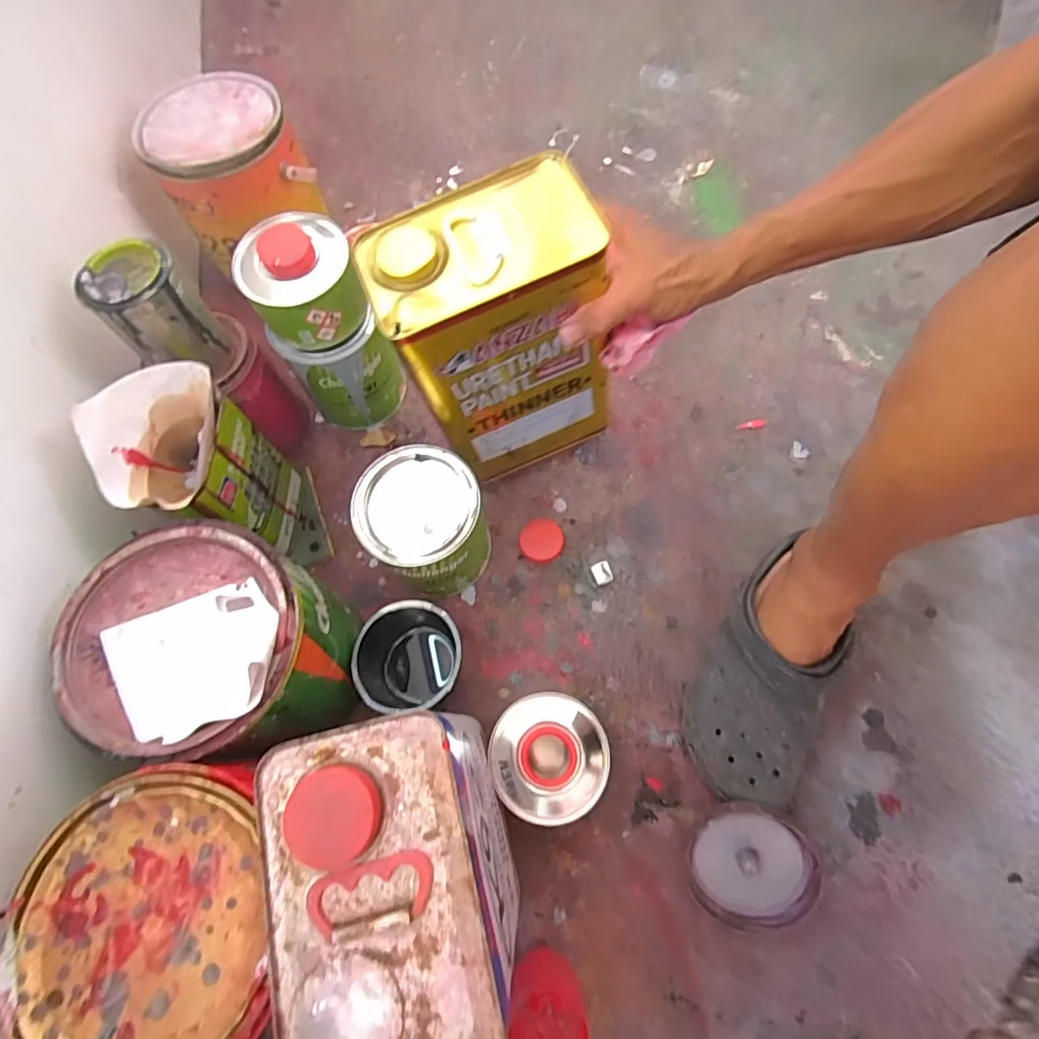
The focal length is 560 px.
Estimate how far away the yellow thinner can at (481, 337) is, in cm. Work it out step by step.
Endpoints: (456, 190), (566, 449)
Physical size ≈ 24.9 cm
Size in pixels = √((566 - 456)² + (449 - 190)²) = 281 px
Depth = focal length · physical size / size in pixels = 560 · 24.9 / 281 = 49.6 cm
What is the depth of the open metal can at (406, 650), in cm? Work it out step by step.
Endpoints: (406, 600), (406, 711)
Physical size ≈ 10.3 cm
Size in pixels = 711 - 600 = 111 px
Depth = focal length · physical size / size in pixels = 560 · 10.3 / 111 = 52.0 cm
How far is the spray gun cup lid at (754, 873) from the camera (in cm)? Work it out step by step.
Endpoints: (689, 865), (818, 865)
Physical size ≈ 10.8 cm
Size in pixels = 818 - 689 = 129 px
Depth = focal length · physical size / size in pixels = 560 · 10.8 / 129 = 46.9 cm
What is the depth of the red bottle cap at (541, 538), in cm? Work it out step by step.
Endpoints: (518, 540), (565, 540)
Physical size ≈ 4.9 cm
Size in pixels = 565 - 518 = 47 px
Depth = focal length · physical size / size in pixels = 560 · 4.9 / 47 = 58.4 cm
